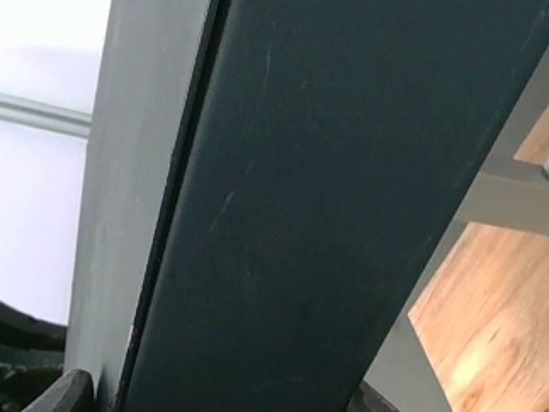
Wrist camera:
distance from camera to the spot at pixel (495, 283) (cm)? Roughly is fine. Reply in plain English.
The distance from the camera to the spot at pixel (495, 283) is 49 cm.
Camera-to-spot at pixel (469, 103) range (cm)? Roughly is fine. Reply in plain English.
The spot at pixel (469, 103) sits 9 cm from the camera.
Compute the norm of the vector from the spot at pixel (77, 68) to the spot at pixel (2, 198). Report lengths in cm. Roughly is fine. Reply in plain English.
The distance separating the spot at pixel (77, 68) and the spot at pixel (2, 198) is roughly 23 cm.
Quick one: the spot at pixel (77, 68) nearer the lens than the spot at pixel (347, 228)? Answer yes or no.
No.
